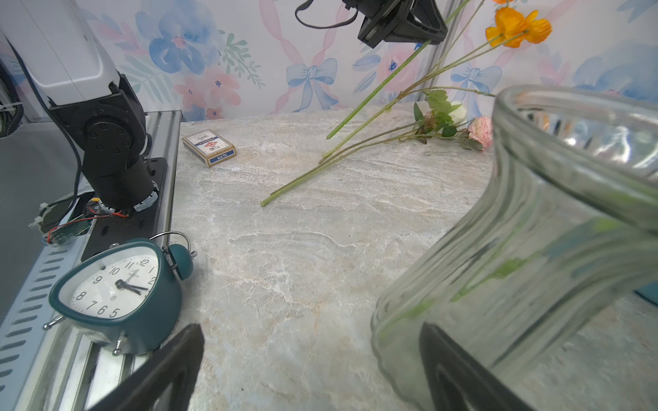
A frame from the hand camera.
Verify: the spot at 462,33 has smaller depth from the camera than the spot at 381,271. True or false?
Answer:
false
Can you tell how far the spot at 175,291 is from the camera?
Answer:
23.2 cm
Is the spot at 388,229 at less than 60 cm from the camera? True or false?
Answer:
true
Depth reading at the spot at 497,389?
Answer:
5.8 cm
